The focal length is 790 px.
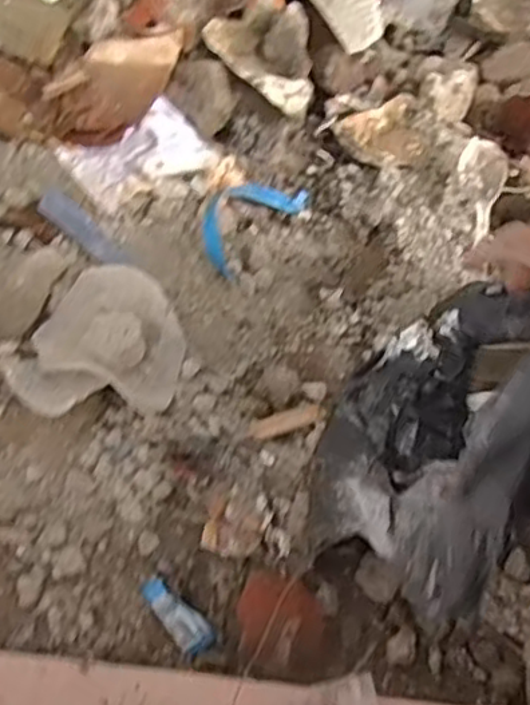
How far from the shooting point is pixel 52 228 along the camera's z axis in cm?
57.1

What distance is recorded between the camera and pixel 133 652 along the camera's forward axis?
462 mm

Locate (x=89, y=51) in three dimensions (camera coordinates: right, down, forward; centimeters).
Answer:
(-14.4, -24.6, 64.1)

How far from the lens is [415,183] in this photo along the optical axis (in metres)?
0.62

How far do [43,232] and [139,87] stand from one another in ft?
0.50

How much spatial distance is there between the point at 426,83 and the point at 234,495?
0.37 meters

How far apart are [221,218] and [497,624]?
1.139 ft

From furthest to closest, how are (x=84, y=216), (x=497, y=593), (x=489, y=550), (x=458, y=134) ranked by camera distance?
(x=458, y=134)
(x=84, y=216)
(x=497, y=593)
(x=489, y=550)

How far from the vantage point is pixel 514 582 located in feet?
1.59

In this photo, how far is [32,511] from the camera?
1.635ft

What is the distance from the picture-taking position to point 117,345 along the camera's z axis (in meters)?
0.53

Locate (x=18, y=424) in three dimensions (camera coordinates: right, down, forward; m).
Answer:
(-0.160, 0.046, 0.518)

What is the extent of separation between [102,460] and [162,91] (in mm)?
317

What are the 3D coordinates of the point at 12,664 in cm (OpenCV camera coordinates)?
(-13.9, 17.1, 44.5)

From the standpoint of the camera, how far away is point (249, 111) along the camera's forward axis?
2.146ft

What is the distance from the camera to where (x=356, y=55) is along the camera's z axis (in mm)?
626

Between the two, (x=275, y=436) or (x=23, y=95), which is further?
(x=23, y=95)

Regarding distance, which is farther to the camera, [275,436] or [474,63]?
[474,63]

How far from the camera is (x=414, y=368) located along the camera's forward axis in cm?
54.4

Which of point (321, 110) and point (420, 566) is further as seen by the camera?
point (321, 110)

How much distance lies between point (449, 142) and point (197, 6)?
0.26 meters

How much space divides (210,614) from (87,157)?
34.7 cm

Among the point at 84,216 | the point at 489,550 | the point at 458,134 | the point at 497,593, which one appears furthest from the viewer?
the point at 458,134
